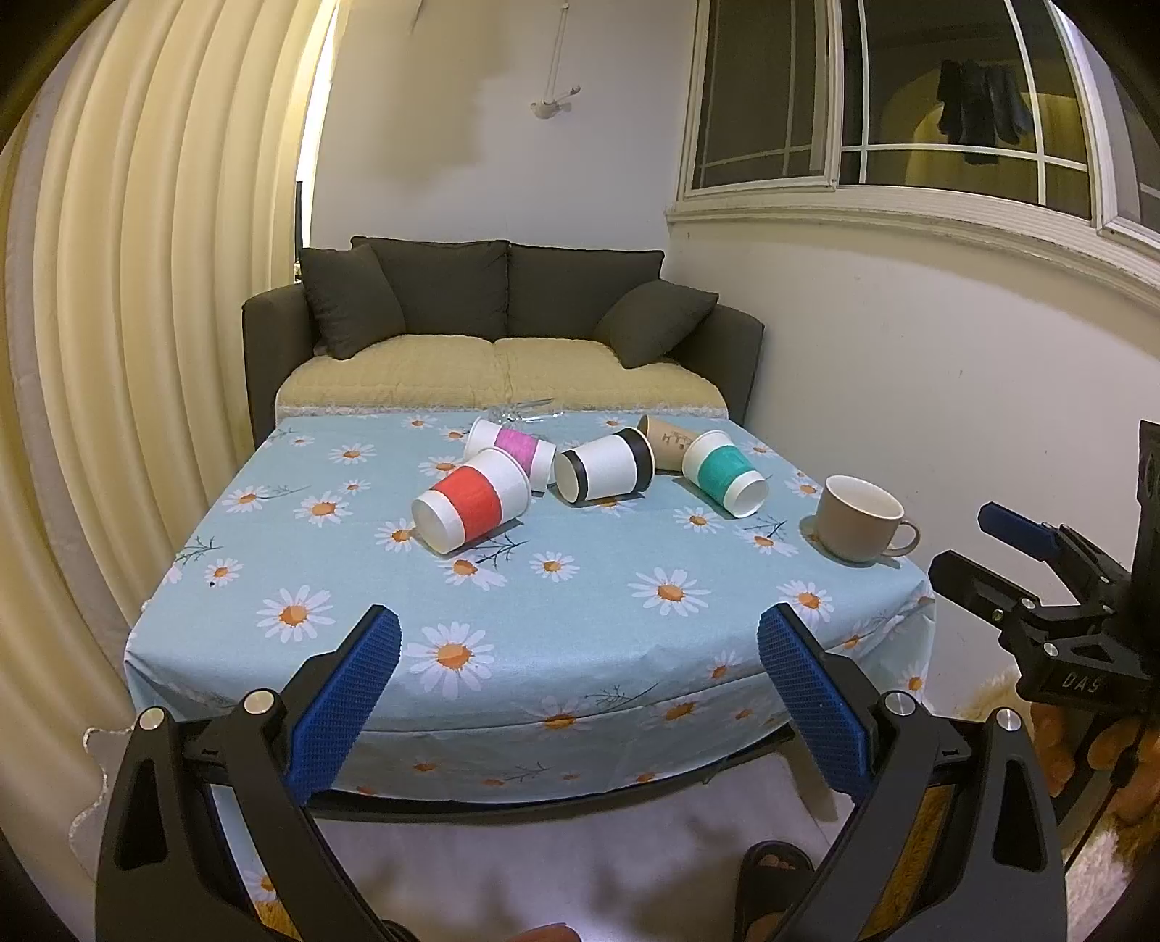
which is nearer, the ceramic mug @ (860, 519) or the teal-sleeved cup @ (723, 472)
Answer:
the ceramic mug
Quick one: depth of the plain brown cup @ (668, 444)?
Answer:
21.5 in
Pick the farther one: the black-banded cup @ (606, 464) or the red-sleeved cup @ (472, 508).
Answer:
the black-banded cup
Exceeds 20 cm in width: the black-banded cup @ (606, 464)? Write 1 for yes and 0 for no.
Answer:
0
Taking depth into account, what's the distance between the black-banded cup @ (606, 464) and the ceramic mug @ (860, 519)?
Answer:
10.8 in
